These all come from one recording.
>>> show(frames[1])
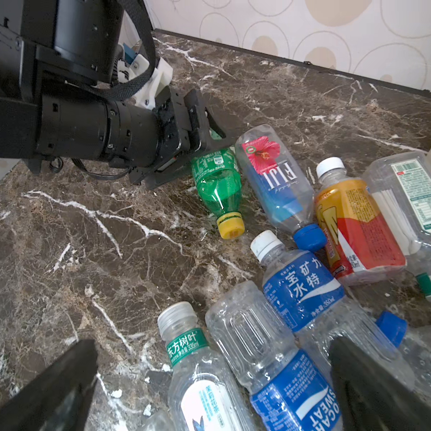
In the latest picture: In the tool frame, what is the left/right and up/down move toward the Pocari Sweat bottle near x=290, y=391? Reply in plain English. The offset is 6.0 cm to the right and 10.8 cm down.
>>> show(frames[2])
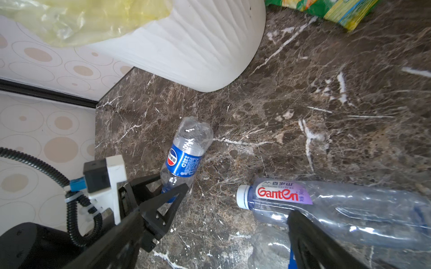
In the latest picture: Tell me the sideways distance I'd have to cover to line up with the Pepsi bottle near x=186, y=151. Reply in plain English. Probably 4.3 cm to the left.
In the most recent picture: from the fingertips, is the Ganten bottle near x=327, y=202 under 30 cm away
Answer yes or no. Yes.
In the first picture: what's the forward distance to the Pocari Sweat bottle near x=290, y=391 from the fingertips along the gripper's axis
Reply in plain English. 4.4 cm ahead.
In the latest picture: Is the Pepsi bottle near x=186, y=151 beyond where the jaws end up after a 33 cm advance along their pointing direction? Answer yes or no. No.
